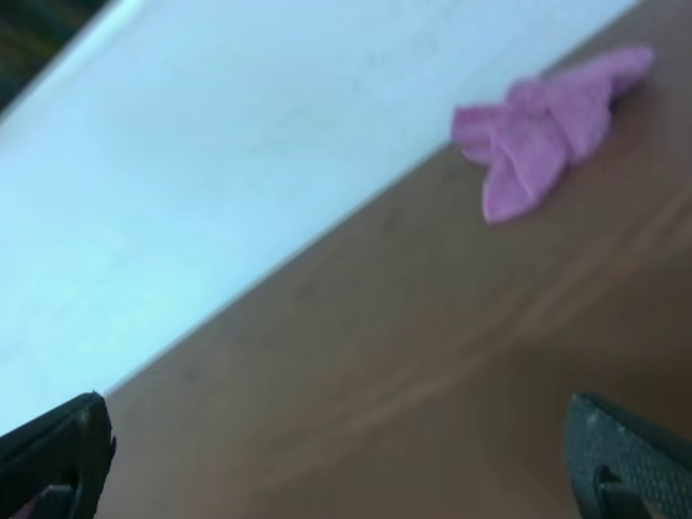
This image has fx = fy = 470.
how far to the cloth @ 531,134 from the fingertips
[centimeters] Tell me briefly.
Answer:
About 42.5 centimetres from the cloth @ 531,134.
